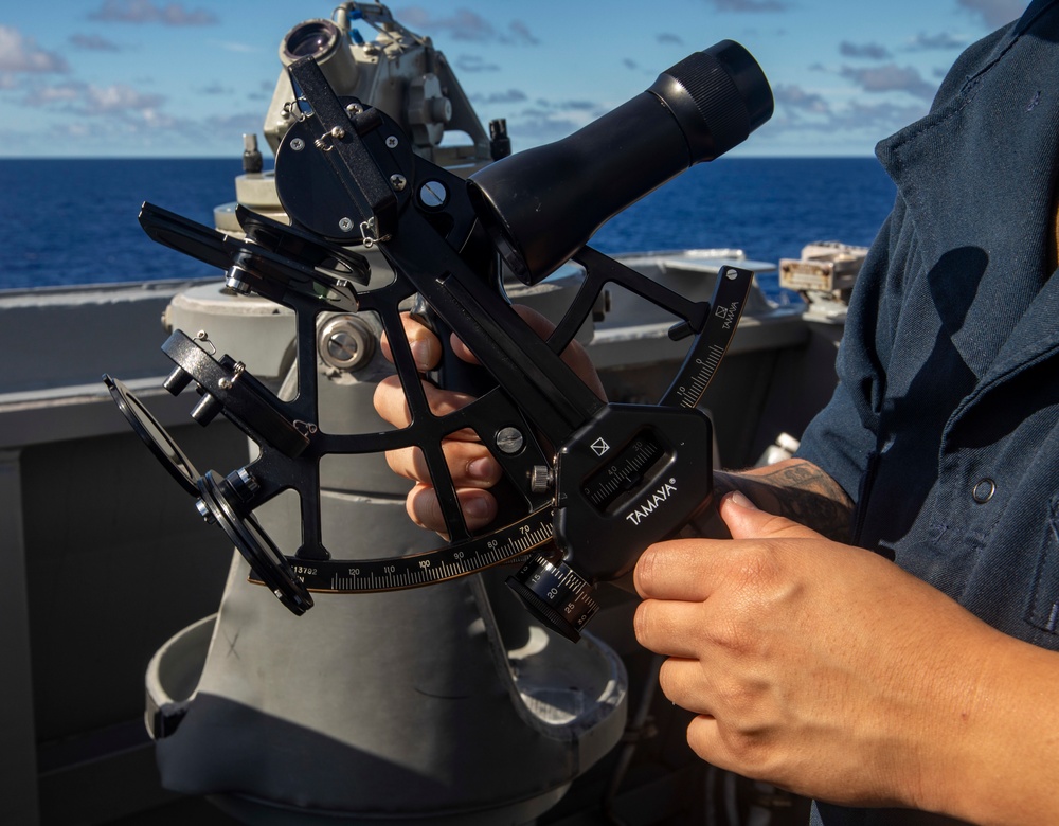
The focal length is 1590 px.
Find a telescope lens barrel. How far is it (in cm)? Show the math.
Position in the image: (617, 159)
Edge pixels: (492, 237), (759, 70)
Apparent size = sqrt((759 - 492)**2 + (237 - 70)**2) = 315 px
True size ~ 15.0 cm
Distance from the camera = focal length * true size / apparent size = 1590 * 15.0 / 315 = 75.7 cm
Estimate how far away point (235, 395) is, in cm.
74.9
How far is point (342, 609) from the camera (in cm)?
103.9
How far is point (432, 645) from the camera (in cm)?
105.7
